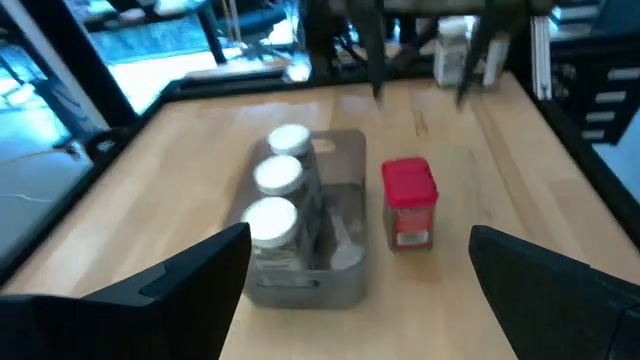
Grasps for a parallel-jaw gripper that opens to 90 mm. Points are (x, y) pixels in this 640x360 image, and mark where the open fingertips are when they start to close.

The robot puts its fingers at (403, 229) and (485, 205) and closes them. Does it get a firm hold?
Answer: No

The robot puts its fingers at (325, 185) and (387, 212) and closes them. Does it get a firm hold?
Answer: No

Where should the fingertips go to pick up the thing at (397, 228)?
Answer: [[373, 203], [441, 195]]

